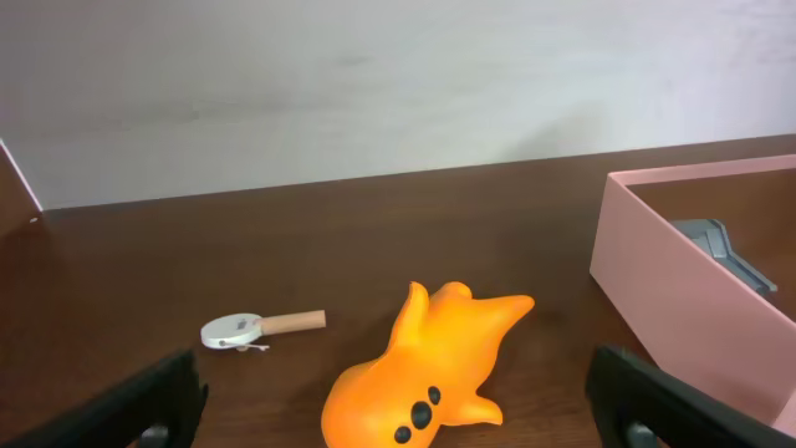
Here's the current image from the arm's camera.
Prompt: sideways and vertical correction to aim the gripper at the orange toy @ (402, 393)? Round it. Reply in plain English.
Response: Translate 0 cm to the right and 10 cm down.

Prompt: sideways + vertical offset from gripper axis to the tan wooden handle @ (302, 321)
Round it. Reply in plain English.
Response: In gripper coordinates, pointing the fingers straight at the tan wooden handle @ (302, 321) calls for a shift of 8 cm to the left and 15 cm down.

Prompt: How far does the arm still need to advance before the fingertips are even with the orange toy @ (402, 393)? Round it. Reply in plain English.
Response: 8 cm more.

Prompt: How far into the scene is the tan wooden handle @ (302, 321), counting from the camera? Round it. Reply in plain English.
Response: It's roughly 34 cm from the lens.

